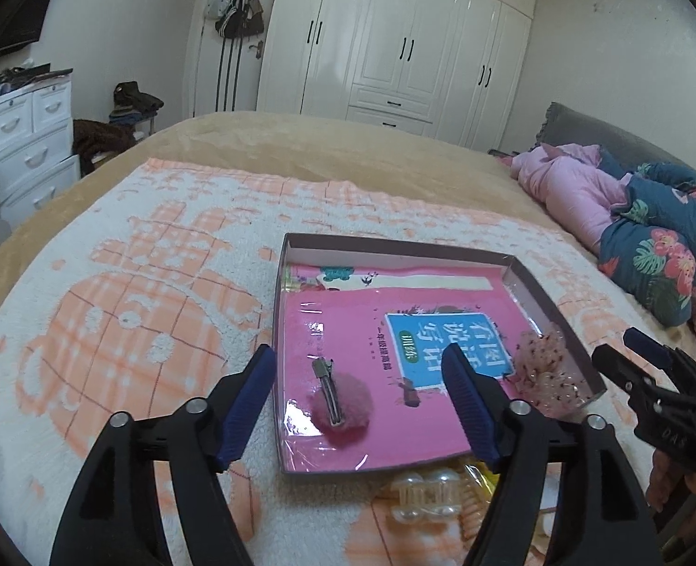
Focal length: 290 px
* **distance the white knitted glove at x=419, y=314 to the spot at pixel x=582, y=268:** White knitted glove not found
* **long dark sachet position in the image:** Long dark sachet not visible
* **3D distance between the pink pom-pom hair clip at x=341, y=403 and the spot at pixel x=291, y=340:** 0.080 meters
